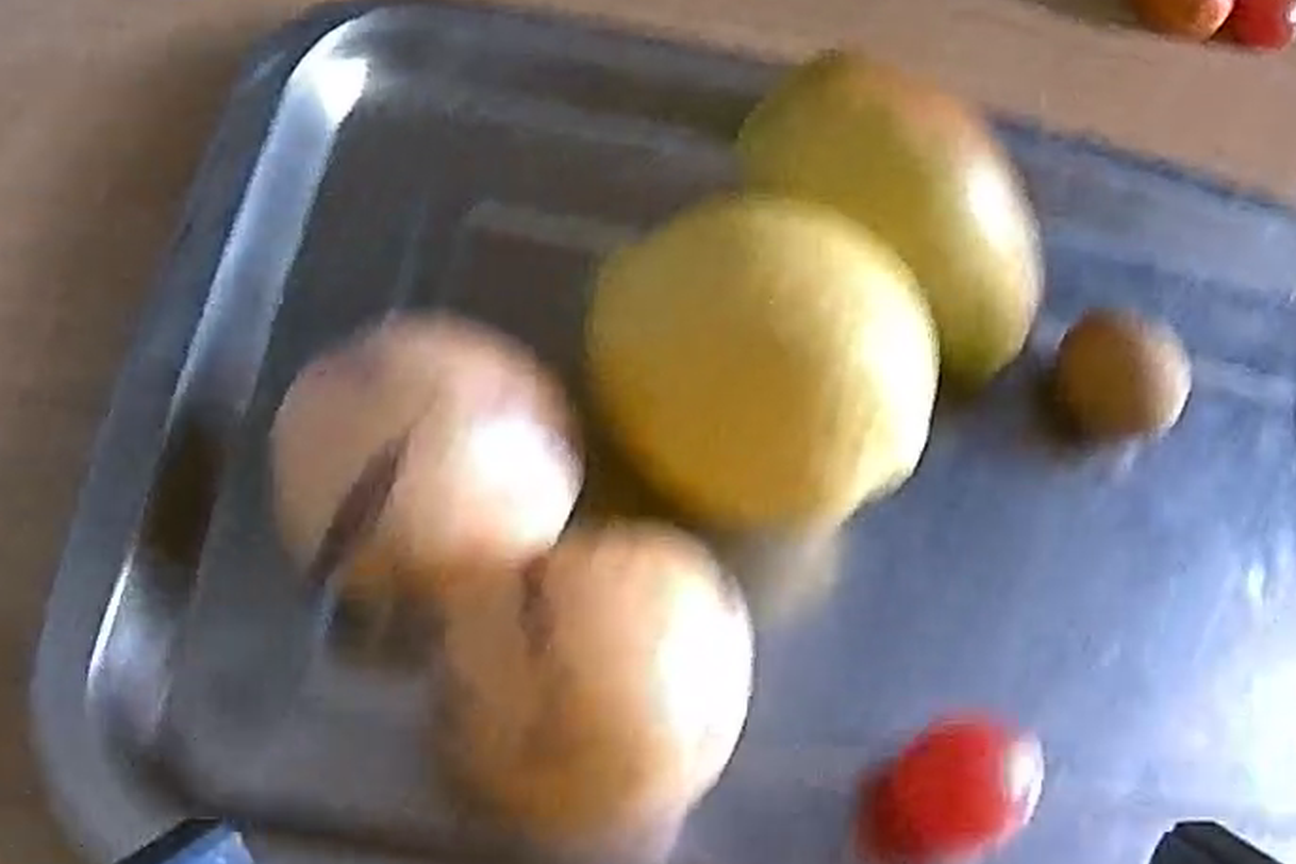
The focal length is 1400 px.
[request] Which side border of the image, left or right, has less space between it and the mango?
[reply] right
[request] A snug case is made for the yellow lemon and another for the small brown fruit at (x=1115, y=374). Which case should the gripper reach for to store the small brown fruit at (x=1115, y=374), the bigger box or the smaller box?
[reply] the smaller box
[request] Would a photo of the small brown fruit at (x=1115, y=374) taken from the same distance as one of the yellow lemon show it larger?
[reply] no
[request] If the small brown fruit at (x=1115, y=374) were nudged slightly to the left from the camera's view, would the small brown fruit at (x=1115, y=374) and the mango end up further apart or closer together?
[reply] closer together
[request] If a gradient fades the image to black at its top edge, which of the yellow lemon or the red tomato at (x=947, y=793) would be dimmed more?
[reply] the yellow lemon
